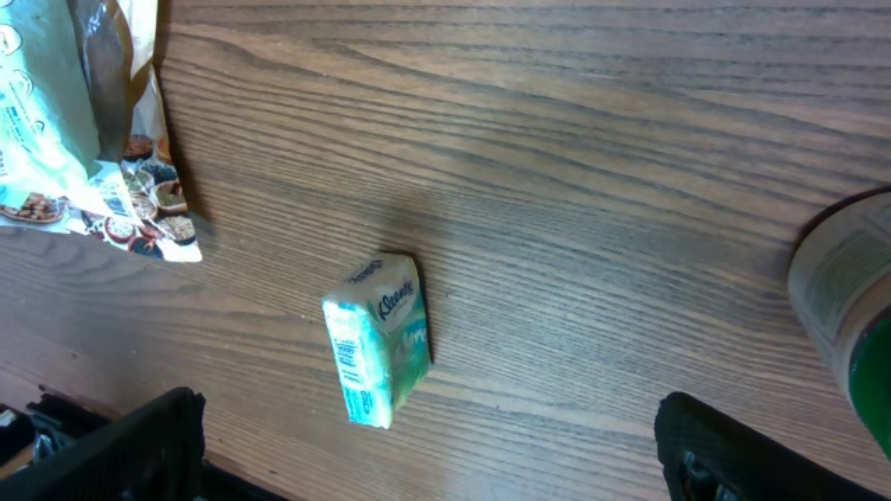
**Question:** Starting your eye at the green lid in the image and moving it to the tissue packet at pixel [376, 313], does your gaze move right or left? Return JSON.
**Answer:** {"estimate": "left"}

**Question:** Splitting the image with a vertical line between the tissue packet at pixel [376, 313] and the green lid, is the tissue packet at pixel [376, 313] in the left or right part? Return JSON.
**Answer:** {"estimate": "left"}

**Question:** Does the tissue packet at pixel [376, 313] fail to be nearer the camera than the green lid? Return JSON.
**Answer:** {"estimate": "yes"}

